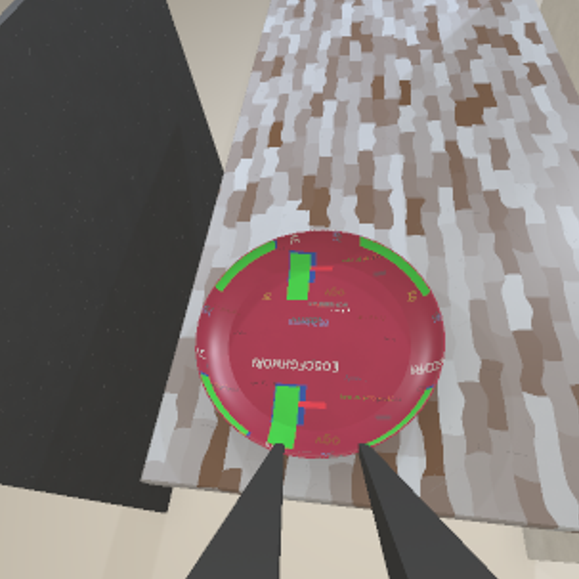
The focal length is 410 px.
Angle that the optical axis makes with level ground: 58°
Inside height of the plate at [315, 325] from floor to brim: 2.8 centimeters
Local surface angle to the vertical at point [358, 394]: 90°
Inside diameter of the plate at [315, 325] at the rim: 26.6 centimeters
